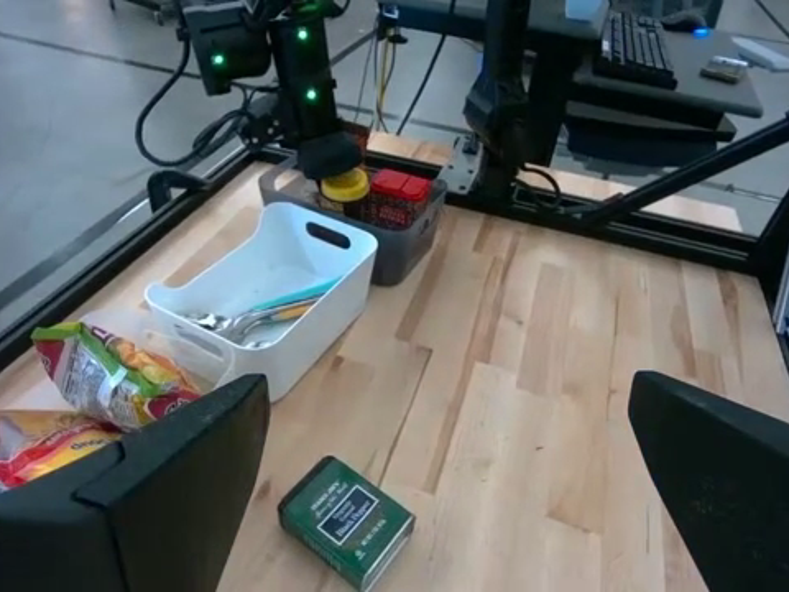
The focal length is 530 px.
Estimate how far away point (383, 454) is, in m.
0.447
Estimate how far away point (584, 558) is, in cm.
39.3
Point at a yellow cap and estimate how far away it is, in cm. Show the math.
Position in the image: (344, 186)
Opposite edges: (324, 195), (369, 179)
Span in the image = √((369 - 324)² + (195 - 179)²) = 48 px
True span ≈ 5.1 cm
Depth = focal length × true span / span in the image = 530 × 5.1 / 48 = 56.3 cm
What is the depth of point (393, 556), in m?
0.375
